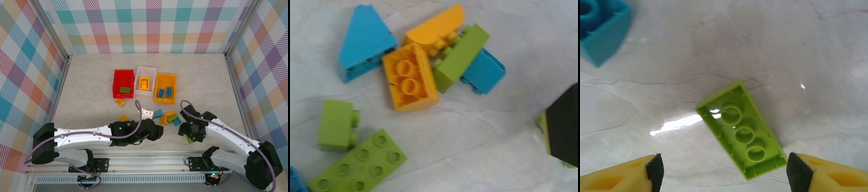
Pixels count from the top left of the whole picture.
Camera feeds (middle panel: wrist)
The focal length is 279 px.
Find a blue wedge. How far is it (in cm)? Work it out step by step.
Pixel: (365, 39)
Endpoints: (338, 56), (385, 23)
Size in pixels = √((385 - 338)² + (56 - 23)²) = 57 px
Physical size ≈ 4.6 cm
Distance = focal length · physical size / size in pixels = 279 · 4.6 / 57 = 22.5 cm
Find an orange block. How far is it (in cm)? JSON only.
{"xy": [410, 78], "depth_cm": 22.5}
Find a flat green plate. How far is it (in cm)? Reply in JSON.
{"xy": [358, 171], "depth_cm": 19.7}
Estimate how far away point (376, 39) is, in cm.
21.4
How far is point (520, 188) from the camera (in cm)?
26.8
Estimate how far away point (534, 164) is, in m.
0.282
